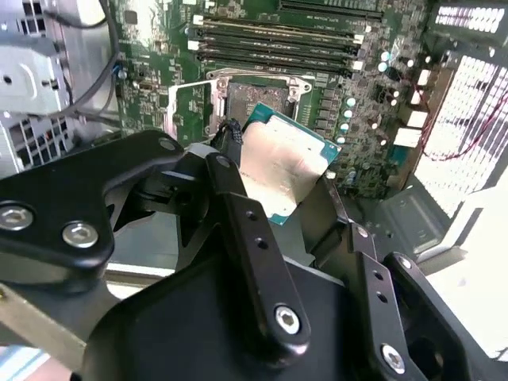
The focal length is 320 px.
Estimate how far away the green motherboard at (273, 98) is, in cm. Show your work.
Physical span ~ 28.8 cm
Endpoints: (117, 98), (403, 98)
Apparent span = 403 - 117 = 286 px
Distance from the camera = focal length * physical span / apparent span = 320 * 28.8 / 286 = 32.2 cm
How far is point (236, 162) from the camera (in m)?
0.124
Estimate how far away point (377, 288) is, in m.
0.089
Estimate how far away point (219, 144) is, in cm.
14.3
